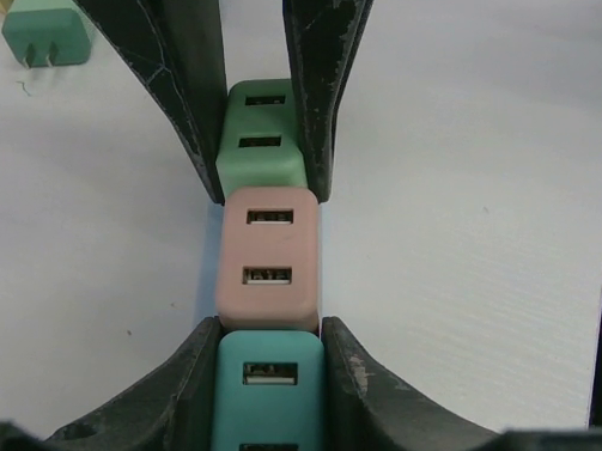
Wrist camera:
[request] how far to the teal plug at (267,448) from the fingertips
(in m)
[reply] Roughly 0.044 m.
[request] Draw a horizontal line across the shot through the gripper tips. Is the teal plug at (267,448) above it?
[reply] No.
